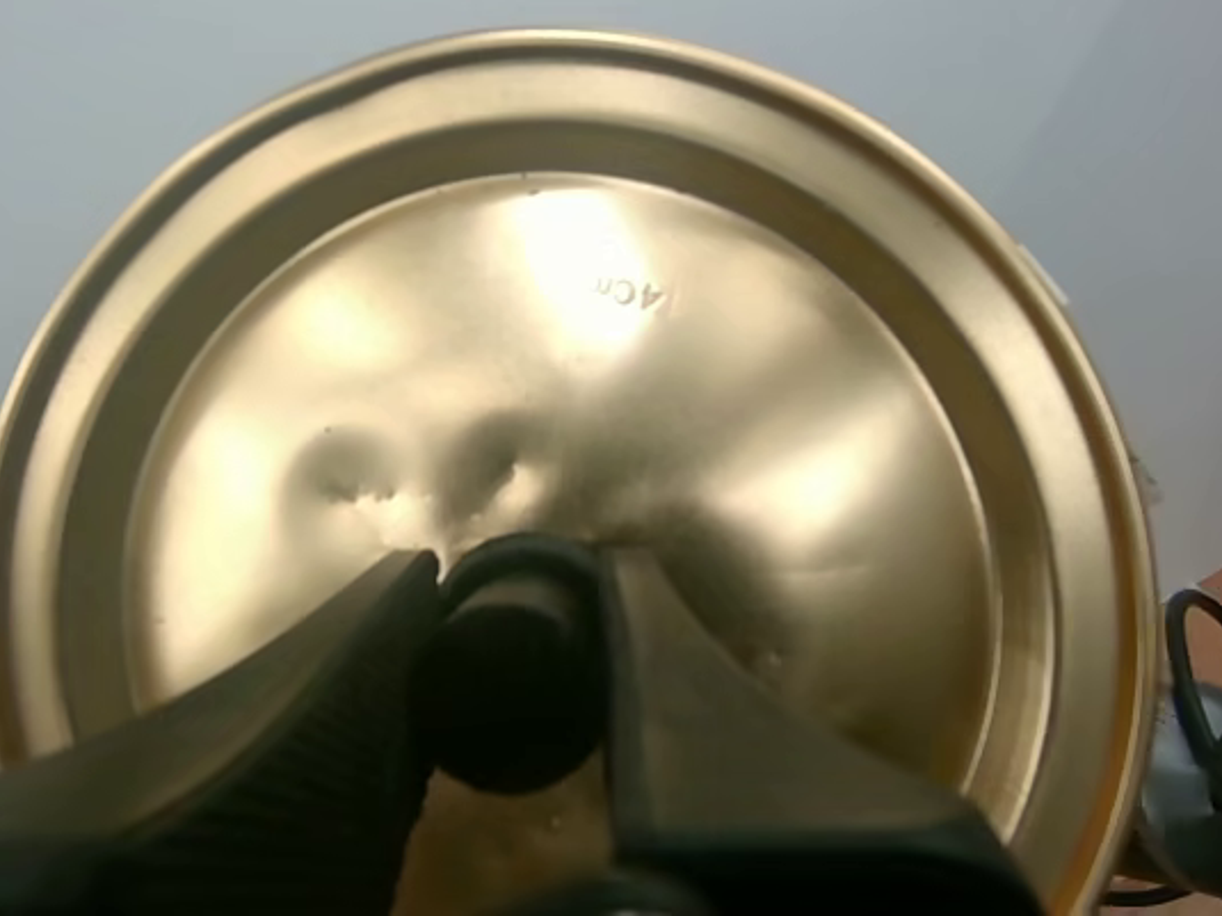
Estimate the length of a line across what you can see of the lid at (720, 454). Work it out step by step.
Physical size ≈ 16.7 cm
Edge pixels: (25, 358), (1140, 513)
Apparent size = √((1140 − 25)² + (513 − 358)²) = 1126 px
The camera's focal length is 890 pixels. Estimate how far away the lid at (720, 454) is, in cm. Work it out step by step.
Depth = focal length × physical size / apparent size = 890 × 16.7 / 1126 = 13.2 cm
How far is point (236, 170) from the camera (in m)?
0.14
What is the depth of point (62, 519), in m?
0.14
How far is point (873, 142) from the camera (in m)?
0.13
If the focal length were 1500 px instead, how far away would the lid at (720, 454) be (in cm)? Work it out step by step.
Depth = focal length × physical size / apparent size = 1500 × 16.7 / 1126 = 22.2 cm
